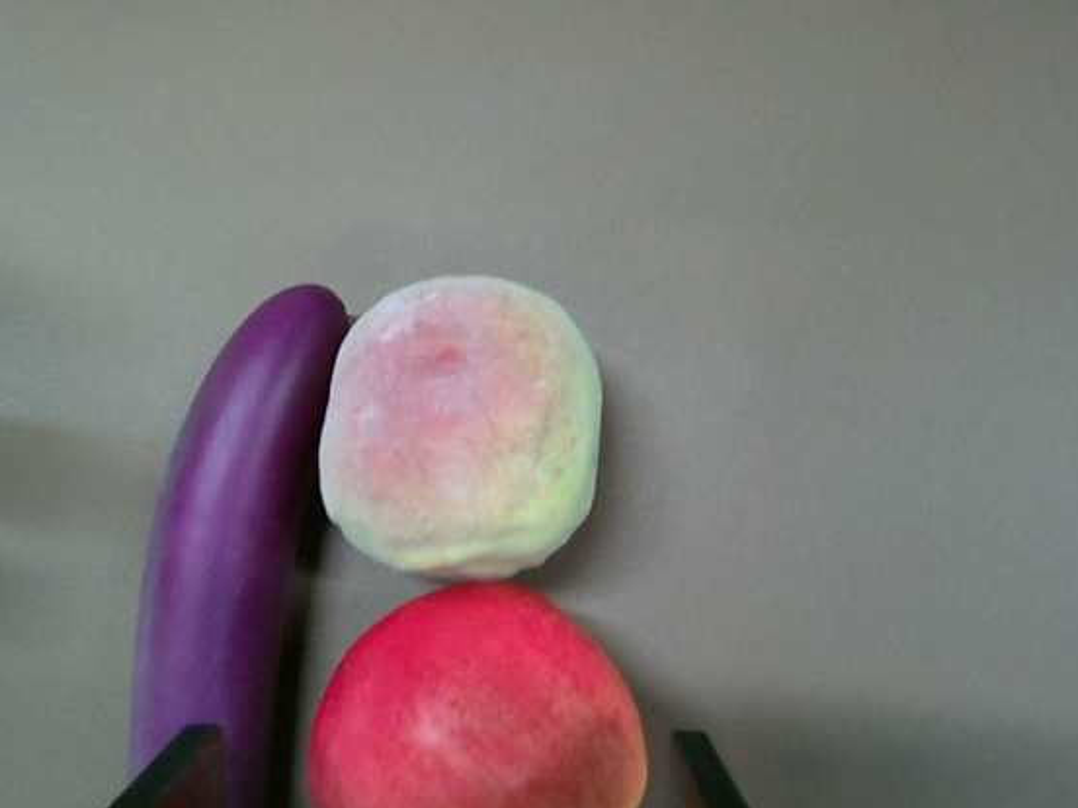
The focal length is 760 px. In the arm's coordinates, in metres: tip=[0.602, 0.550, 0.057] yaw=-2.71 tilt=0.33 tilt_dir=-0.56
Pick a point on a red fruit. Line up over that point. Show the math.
Red fruit: at (479, 756)
Spot straight below the gripper: (453, 746)
Error right in the picture ≈ 0.007 m
Error up in the picture ≈ -0.001 m
Picture right, in the arm's axes = (cos(yaw), sin(yaw)) = (cos(-2.71), sin(-2.71)) = (-0.908, -0.418)
Picture up, in the arm's axes = (-sin(yaw), cos(yaw)) = (0.418, -0.908)
Move = error right × picture right + error up × picture up = 0.007 × (-0.908, -0.418) + (-0.001) × (0.418, -0.908) = (-0.007, -0.002) m
Goal = tip + move = (0.602, 0.550) + (-0.007, -0.002) = (0.595, 0.548) m
Length of the move = √((-0.007)² + (-0.002)²) = 0.007 m
Lined up already (within 0.02 m)? 0.007 < 0.02, so yes
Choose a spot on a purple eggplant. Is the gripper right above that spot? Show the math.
Purple eggplant: at (217, 574)
Spot straight below the gripper: (453, 746)
Error right in the picture ≈ -0.071 m
Error up in the picture ≈ 0.038 m
Picture right, in the arm's axes = (cos(yaw), sin(yaw)) = (cos(-2.71), sin(-2.71)) = (-0.908, -0.418)
Picture up, in the arm's axes = (-sin(yaw), cos(yaw)) = (0.418, -0.908)
Move = error right × picture right + error up × picture up = -0.071 × (-0.908, -0.418) + 0.038 × (0.418, -0.908) = (0.080, -0.005) m
Goal = tip + move = (0.602, 0.550) + (0.080, -0.005) = (0.682, 0.545) m
Length of the move = √(0.080² + (-0.005)²) = 0.080 m
Lined up (within 0.02 m)? 0.080 ≥ 0.02, so no
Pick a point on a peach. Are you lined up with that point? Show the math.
Peach: at (465, 399)
Spot straight below the gripper: (453, 746)
Error right in the picture ≈ 0.004 m
Error up in the picture ≈ 0.076 m
Picture right, in the arm's axes = (cos(yaw), sin(yaw)) = (cos(-2.71), sin(-2.71)) = (-0.908, -0.418)
Picture up, in the arm's axes = (-sin(yaw), cos(yaw)) = (0.418, -0.908)
Move = error right × picture right + error up × picture up = 0.004 × (-0.908, -0.418) + 0.076 × (0.418, -0.908) = (0.028, -0.071) m
Goal = tip + move = (0.602, 0.550) + (0.028, -0.071) = (0.630, 0.479) m
Length of the move = √(0.028² + (-0.071)²) = 0.076 m
Lined up (within 0.02 m)? 0.076 ≥ 0.02, so no
